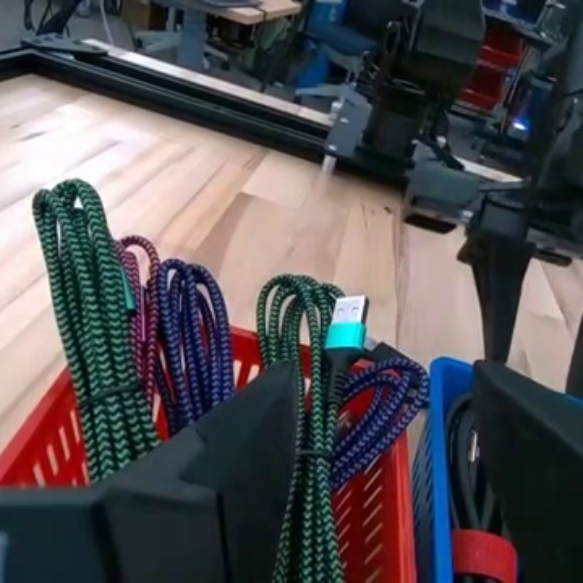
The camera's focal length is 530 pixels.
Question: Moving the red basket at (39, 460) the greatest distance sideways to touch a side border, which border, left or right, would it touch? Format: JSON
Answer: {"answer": "right"}

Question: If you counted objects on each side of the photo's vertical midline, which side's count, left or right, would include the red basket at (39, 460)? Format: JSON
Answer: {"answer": "left"}

